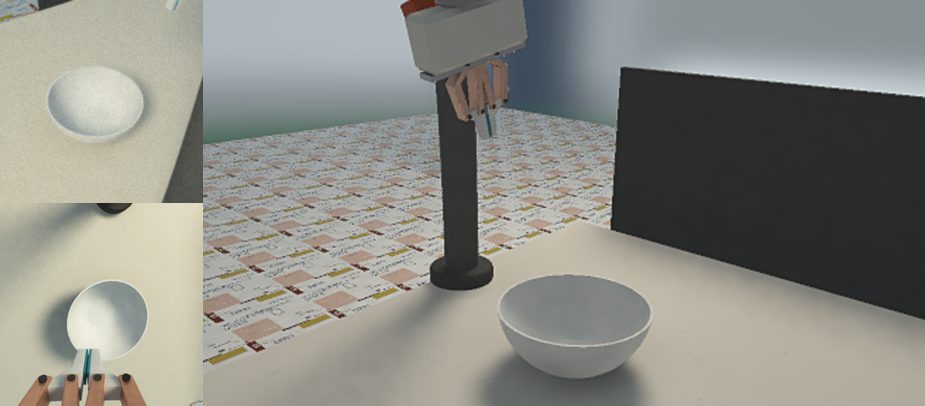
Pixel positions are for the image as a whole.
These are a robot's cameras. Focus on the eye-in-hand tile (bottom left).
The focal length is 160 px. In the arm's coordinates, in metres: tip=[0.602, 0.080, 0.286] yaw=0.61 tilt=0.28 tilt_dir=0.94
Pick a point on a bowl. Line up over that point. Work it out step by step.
Bowl: pixel (108, 318)
Spot straight below the gripper: (66, 292)
Offset right in the picture ~ 0.094 m
Offset up in the picture ~ -0.068 m
Picture right, in the arm's axes = (cos(yaw), sin(yaw)) = (cos(0.61), sin(0.61)) = (0.820, 0.573)
Picture up, in the arm's axes = (-sin(yaw), cos(yaw)) = (-0.573, 0.820)
Move = offset right * picture right + offset up * picture up = 0.094 * (0.820, 0.573) + (-0.068) * (-0.573, 0.820) = (0.116, -0.002) m
New position = tip + move = (0.602, 0.080) + (0.116, -0.002) = (0.718, 0.078) m
Distance to move = sqrt(0.116**2 + (-0.002)**2) = 0.116 m
Lined up before moving (within 0.02 m)? 0.116 >= 0.02, so no
